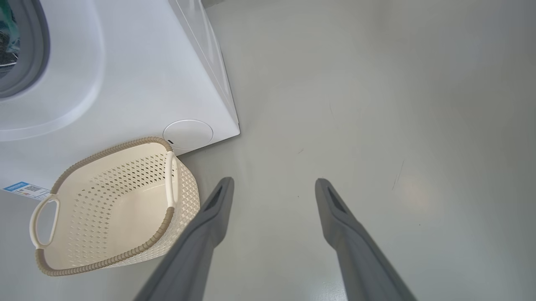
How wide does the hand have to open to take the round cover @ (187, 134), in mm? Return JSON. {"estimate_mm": 105}
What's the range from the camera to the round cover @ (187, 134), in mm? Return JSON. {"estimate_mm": 456}
